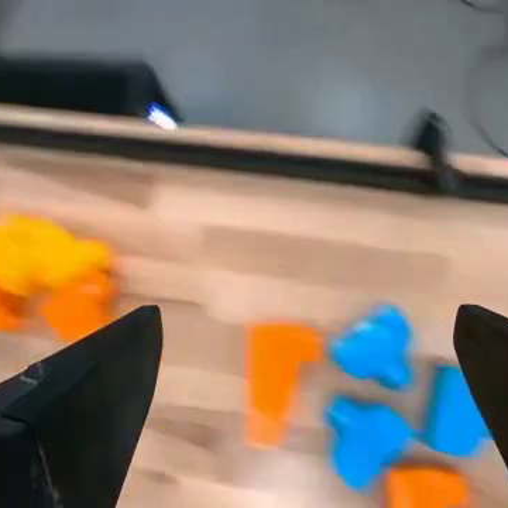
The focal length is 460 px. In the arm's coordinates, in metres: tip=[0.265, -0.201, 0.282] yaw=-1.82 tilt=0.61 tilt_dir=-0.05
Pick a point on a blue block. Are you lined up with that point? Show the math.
Blue block: at (370, 347)
Where the gripper would land, going straight down: (336, 352)
Offset right in the image ≈ 0.026 m
Offset up in the image ≈ 0.004 m
Image right, in the arm's axes = (cos(yaw), sin(yaw)) = (cos(-1.82), sin(-1.82)) = (-0.247, -0.969)
Image up, in the arm's axes = (-sin(yaw), cos(yaw)) = (0.969, -0.247)
Move = offset right × image right + offset up × image up = 0.026 × (-0.247, -0.969) + 0.004 × (0.969, -0.247) = (-0.003, -0.026) m
Target = tip + move = (0.265, -0.201) + (-0.003, -0.026) = (0.262, -0.227) m
Distance to move = √((-0.003)² + (-0.026)²) = 0.026 m
Lined up (within 0.02 m)? 0.026 ≥ 0.02, so no
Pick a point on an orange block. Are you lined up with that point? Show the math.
Orange block: at (421, 487)
Where the gripper would land, going straight down: (336, 352)
Offset right in the image ≈ 0.059 m
Offset up in the image ≈ -0.097 m
Image right, in the arm's axes = (cos(yaw), sin(yaw)) = (cos(-1.82), sin(-1.82)) = (-0.247, -0.969)
Image up, in the arm's axes = (-sin(yaw), cos(yaw)) = (0.969, -0.247)
Move = offset right × image right + offset up × image up = 0.059 × (-0.247, -0.969) + (-0.097) × (0.969, -0.247) = (-0.109, -0.033) m
Target = tip + move = (0.265, -0.201) + (-0.109, -0.033) = (0.156, -0.234) m
Distance to move = √((-0.109)² + (-0.033)²) = 0.114 m
Lined up (within 0.02 m)? 0.114 ≥ 0.02, so no
